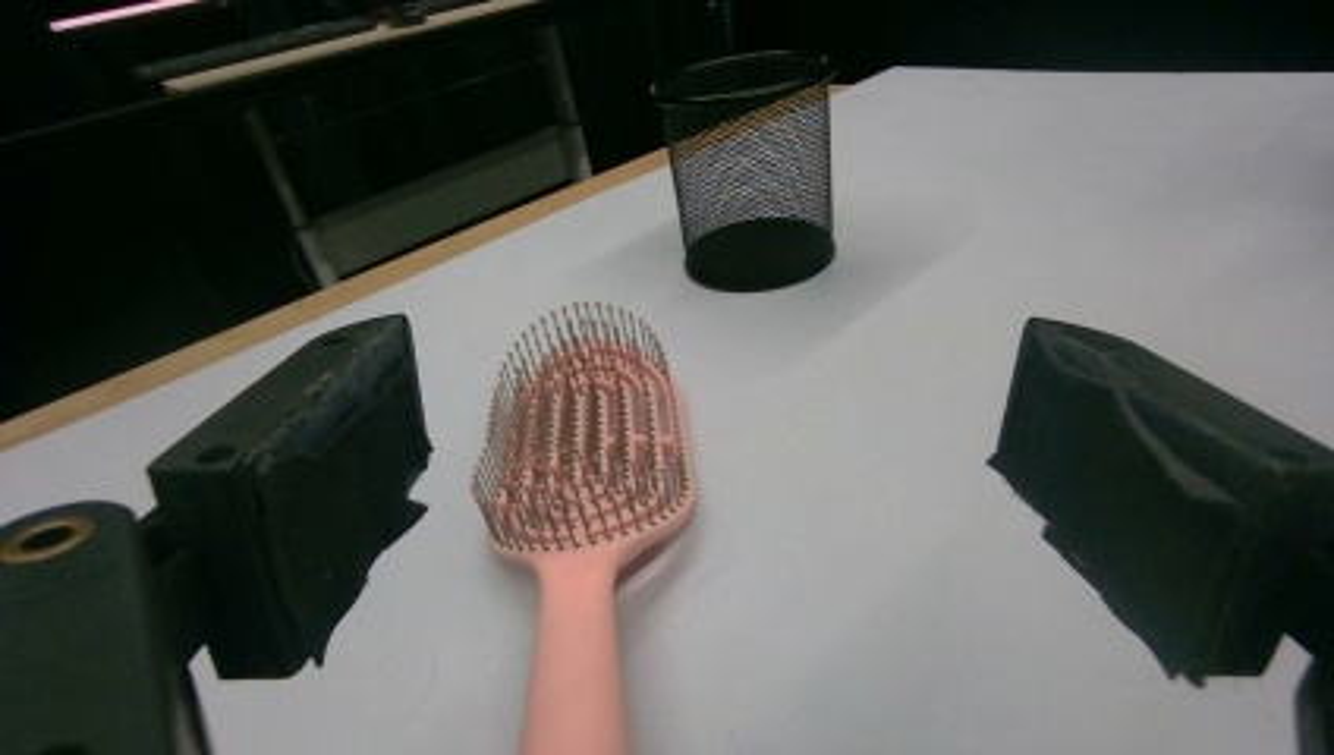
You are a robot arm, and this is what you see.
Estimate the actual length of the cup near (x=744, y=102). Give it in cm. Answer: approximately 12.5 cm
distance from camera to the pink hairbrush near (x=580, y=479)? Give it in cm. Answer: approximately 22.4 cm
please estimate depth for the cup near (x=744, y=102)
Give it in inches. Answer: approximately 11.7 in
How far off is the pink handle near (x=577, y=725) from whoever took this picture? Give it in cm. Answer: approximately 14.8 cm
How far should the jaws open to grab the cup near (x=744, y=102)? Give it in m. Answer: approximately 0.077 m
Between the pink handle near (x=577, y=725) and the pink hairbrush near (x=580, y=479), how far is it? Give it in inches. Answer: approximately 3.4 in
